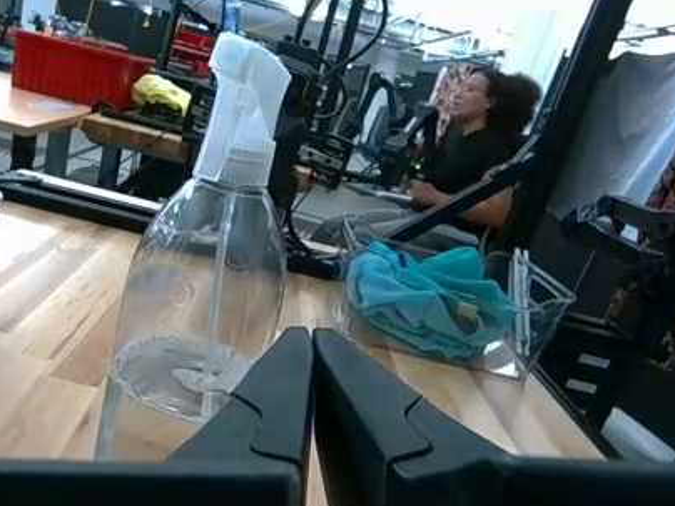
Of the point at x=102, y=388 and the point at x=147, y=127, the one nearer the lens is the point at x=102, y=388.
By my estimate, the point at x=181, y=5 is 264 cm from the camera.
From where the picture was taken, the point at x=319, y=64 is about 65 cm away.
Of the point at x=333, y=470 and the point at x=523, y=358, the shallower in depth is the point at x=333, y=470.
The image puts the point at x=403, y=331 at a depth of 62 cm.
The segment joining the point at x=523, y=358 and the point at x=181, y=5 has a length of 259 cm.
